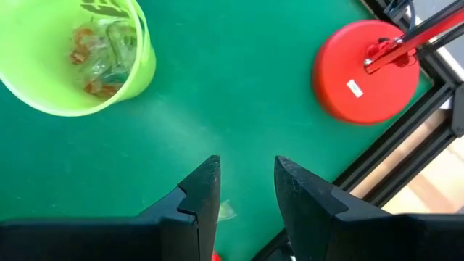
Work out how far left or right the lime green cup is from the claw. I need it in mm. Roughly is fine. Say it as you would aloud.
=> two hundred twelve millimetres left
